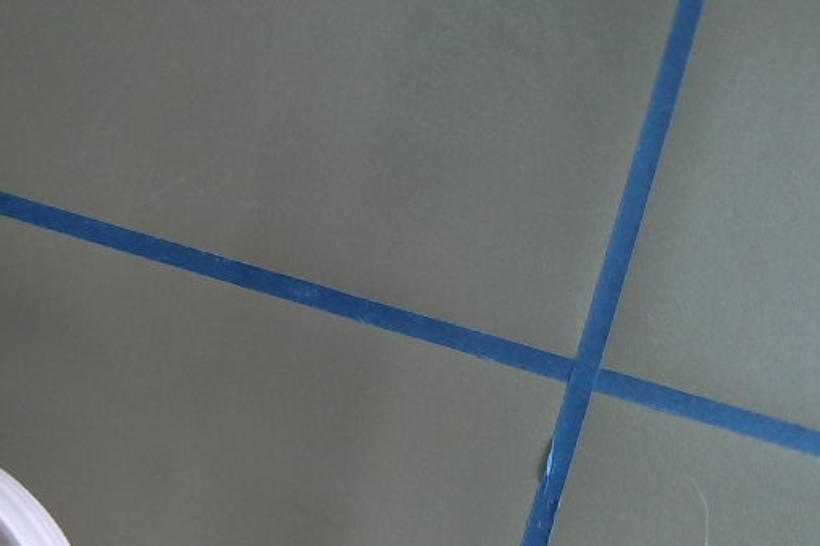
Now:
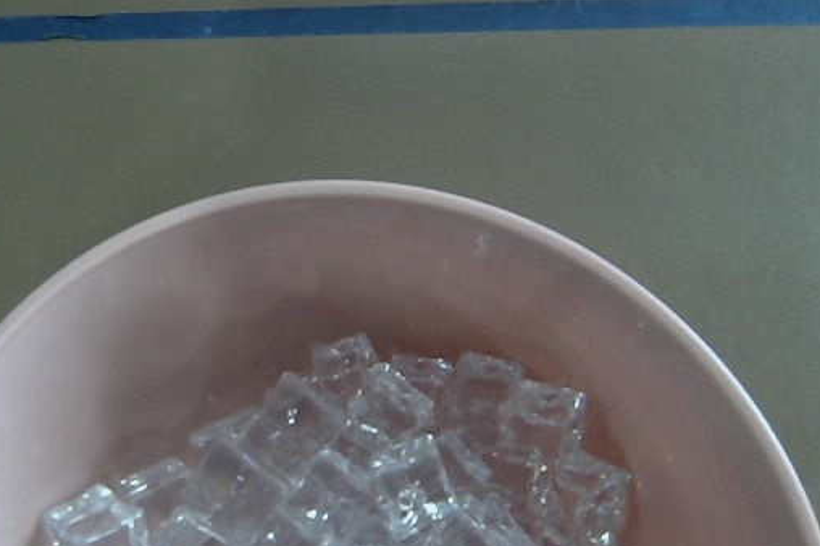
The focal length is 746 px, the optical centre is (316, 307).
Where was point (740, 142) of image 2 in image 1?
[297, 401]
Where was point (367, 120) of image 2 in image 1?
[37, 301]
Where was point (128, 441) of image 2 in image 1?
out of view
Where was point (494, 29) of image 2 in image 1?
[150, 260]
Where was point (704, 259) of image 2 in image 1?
[247, 480]
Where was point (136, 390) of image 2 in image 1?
out of view
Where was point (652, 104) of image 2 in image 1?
[245, 353]
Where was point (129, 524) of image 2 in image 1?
out of view
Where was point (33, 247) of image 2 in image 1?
out of view
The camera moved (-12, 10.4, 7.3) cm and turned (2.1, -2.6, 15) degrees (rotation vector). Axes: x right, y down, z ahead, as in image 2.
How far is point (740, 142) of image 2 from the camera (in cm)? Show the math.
In image 1: (297, 401)
Lens distortion: small
Without the rotation = (297, 401) rotated by (-2.1, 2.6, -15) degrees = (359, 426)
Parallax in x = 359 - 740 = -381 px
Pixels from centre = 359 - 316 = 43 px
Depth = (focal length * move right - pixels from centre * move ahead) / parallax = (746 * (-12) - 43 * 7.3) / (-381) = (-8952 - 313.9) / (-381) = -9265.9 / (-381) = 24.3 cm
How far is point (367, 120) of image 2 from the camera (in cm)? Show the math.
In image 1: (37, 301)
Lens distortion: small
Without the rotation = (37, 301) rotated by (-2.1, 2.6, -15) degrees = (85, 395)
Parallax in x = 85 - 367 = -282 px
Pixels from centre = 85 - 316 = -231 px
Depth = (focal length * move right - pixels from centre * move ahead) / parallax = (746 * (-12) - (-231) * 7.3) / (-282) = (-8952 - (-1686.3)) / (-282) = -7265.7 / (-282) = 25.8 cm
